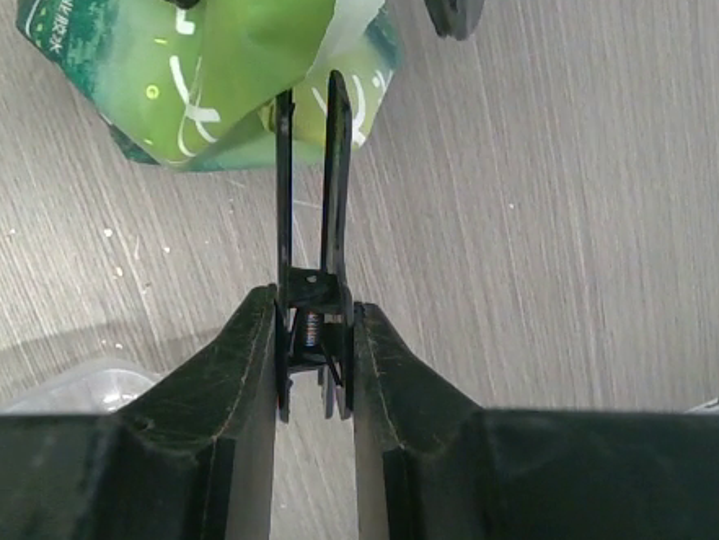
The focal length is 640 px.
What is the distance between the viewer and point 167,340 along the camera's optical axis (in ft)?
1.131

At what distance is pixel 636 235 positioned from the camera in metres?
0.435

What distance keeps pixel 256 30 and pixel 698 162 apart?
404mm

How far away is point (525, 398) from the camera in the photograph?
1.440ft

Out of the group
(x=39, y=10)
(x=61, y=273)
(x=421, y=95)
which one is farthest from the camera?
(x=421, y=95)

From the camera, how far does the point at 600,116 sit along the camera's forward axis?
40.1cm

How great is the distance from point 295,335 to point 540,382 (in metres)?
0.336

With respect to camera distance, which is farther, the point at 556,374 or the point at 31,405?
the point at 556,374

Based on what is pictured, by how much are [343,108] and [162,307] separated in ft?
0.793

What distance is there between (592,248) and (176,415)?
15.32 inches

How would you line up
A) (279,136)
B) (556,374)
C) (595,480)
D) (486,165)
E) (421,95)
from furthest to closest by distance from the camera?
(556,374), (486,165), (421,95), (279,136), (595,480)

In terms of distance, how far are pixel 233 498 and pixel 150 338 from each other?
0.987ft

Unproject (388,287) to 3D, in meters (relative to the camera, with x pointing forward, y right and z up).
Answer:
(0.382, 0.017, -0.010)

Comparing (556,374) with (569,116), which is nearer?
(569,116)

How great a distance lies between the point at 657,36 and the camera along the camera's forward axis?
400 mm

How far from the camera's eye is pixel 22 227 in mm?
305

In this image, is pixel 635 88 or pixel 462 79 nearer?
pixel 462 79

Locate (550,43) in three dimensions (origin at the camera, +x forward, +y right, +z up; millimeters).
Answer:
(376, 113, 134)

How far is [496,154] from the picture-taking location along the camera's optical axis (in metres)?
0.383

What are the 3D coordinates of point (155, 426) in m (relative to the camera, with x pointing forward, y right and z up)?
(0.075, -0.024, -0.018)

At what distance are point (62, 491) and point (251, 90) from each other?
107 millimetres

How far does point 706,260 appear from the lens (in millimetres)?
462

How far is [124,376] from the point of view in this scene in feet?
1.089
